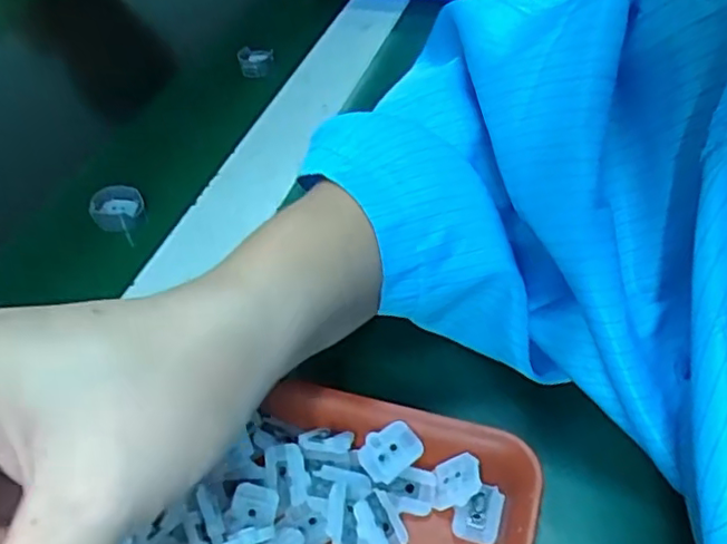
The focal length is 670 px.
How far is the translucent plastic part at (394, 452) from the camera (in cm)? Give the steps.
Opposite edges: (364, 470), (412, 429)
Physical size ≈ 2.3 cm
Size in pixels = √((412 − 364)² + (470 − 429)²) = 63 px
Distance from the camera = focal length × physical size ÷ size in pixels = 670 × 2.3 ÷ 63 = 24.5 cm
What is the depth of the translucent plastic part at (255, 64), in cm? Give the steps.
Opposite edges: (237, 58), (274, 58)
Physical size ≈ 2.8 cm
Size in pixels = 274 − 237 = 37 px
Distance from the camera = focal length × physical size ÷ size in pixels = 670 × 2.8 ÷ 37 = 50.7 cm
